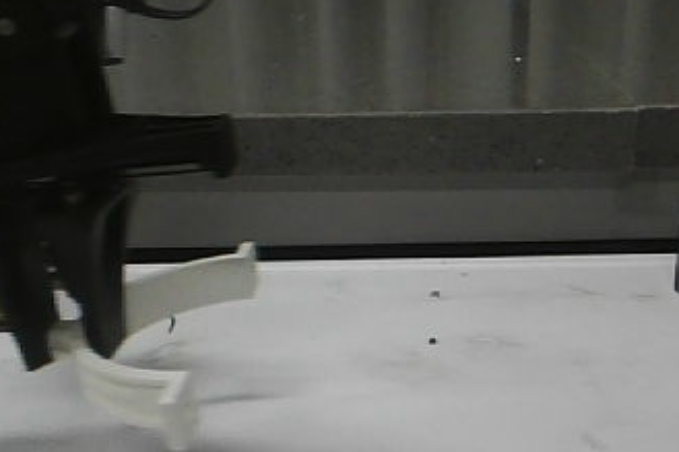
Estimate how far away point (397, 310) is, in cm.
59.0
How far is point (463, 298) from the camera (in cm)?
60.5
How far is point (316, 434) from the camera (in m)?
0.463
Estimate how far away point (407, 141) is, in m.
0.622
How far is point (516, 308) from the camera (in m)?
0.587
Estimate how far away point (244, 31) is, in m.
1.226
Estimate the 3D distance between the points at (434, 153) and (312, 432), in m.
0.234
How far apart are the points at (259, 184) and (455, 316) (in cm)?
16.4
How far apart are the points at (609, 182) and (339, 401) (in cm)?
26.4
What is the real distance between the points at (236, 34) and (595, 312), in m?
0.805
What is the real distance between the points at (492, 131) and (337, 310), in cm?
14.6
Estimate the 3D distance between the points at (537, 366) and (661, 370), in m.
0.062
